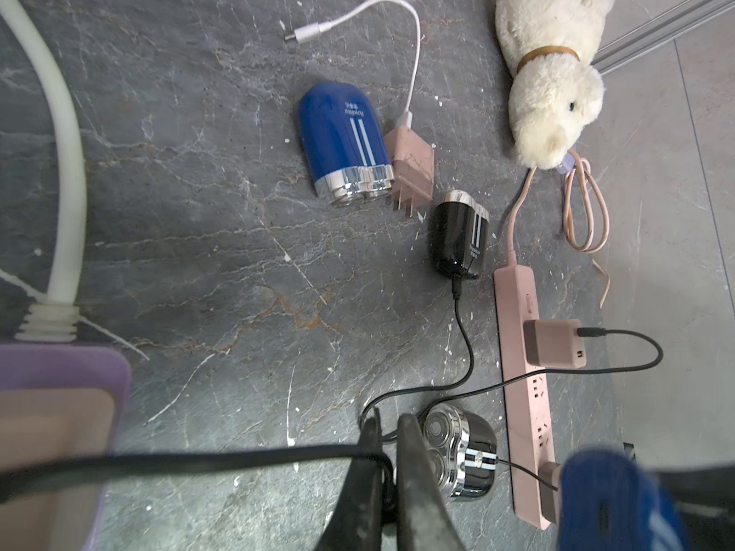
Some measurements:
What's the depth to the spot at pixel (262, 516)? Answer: around 160 mm
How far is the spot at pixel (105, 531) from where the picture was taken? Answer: around 127 mm
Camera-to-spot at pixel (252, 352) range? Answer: around 165 mm
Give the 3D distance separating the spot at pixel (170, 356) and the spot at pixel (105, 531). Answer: around 60 mm
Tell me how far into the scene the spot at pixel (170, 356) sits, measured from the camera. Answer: around 144 mm
